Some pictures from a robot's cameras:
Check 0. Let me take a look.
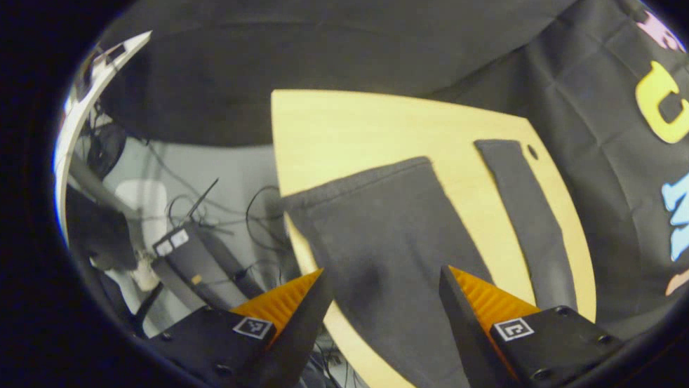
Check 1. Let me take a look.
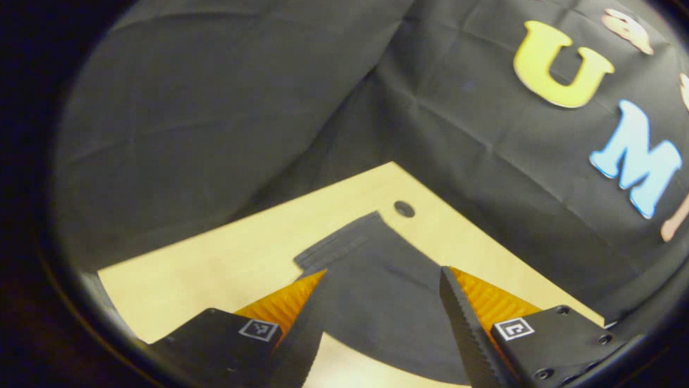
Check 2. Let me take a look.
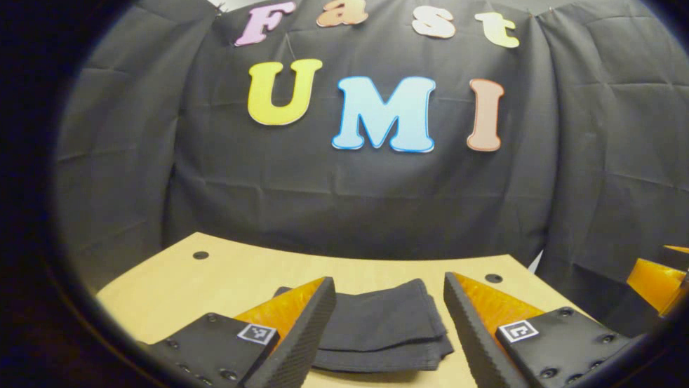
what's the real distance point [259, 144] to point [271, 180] 0.183 m
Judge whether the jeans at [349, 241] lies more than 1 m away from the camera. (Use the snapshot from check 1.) no
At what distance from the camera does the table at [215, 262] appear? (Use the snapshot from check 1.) 0.299 m
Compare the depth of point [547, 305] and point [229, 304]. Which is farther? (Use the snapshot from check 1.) point [547, 305]
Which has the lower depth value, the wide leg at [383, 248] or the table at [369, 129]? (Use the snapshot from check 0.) the wide leg
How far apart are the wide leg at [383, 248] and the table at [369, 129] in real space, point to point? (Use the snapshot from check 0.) 0.210 m
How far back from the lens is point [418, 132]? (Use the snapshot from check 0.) 0.375 m
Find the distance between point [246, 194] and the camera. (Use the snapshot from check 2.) 0.931 m
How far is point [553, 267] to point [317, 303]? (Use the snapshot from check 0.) 0.541 m
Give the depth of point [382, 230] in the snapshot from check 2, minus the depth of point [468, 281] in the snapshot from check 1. 0.784 m
